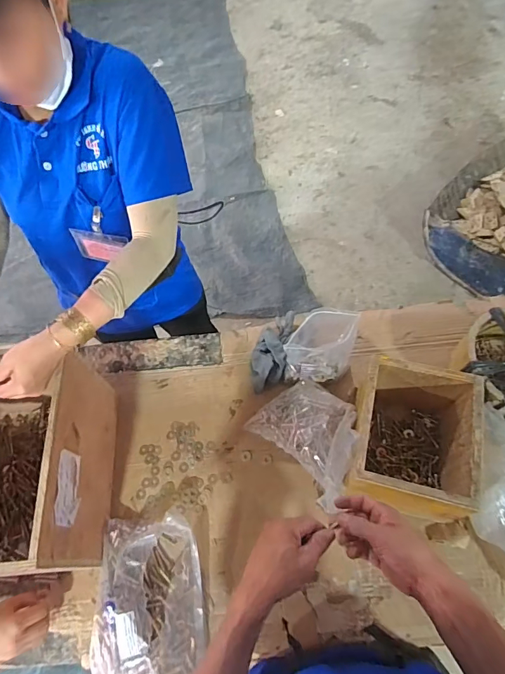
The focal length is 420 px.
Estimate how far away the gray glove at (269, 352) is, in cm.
88.2
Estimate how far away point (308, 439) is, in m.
0.655
